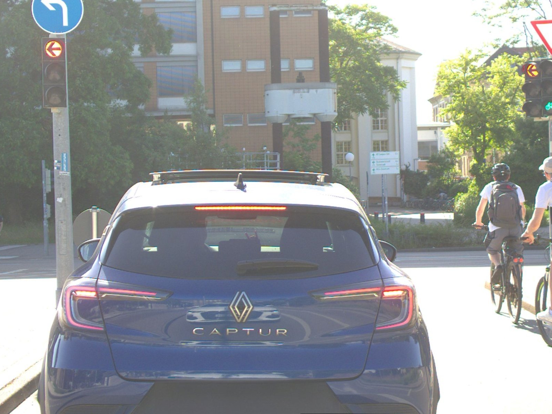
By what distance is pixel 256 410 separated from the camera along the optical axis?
4.88m

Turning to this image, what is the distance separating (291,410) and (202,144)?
36.3 metres

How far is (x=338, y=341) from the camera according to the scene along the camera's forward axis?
4.90m

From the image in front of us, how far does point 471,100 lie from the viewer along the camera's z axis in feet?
249

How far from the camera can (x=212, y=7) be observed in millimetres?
79371

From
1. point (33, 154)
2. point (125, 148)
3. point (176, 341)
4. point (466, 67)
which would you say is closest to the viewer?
point (176, 341)

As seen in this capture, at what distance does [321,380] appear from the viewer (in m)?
4.88

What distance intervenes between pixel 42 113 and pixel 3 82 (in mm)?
2649

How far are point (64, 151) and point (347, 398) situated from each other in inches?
1941

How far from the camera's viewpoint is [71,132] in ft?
172

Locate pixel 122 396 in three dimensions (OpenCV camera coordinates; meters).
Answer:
(-0.63, 0.77, 4.85)

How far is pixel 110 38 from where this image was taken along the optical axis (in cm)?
5517

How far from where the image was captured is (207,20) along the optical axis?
79511 millimetres

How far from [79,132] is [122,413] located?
4844cm

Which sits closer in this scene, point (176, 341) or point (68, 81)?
point (176, 341)

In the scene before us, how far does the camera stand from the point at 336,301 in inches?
194

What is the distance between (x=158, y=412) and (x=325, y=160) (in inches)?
2505

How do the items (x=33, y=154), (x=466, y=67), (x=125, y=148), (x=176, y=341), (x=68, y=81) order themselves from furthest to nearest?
(x=466, y=67), (x=68, y=81), (x=125, y=148), (x=33, y=154), (x=176, y=341)

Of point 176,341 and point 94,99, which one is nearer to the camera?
point 176,341

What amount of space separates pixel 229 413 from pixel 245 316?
0.40 meters

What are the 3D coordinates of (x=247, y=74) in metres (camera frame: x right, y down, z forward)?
(-1.89, -8.86, 79.42)

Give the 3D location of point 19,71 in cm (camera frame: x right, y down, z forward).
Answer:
(-1106, -580, 5093)

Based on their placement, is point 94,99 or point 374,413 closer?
point 374,413
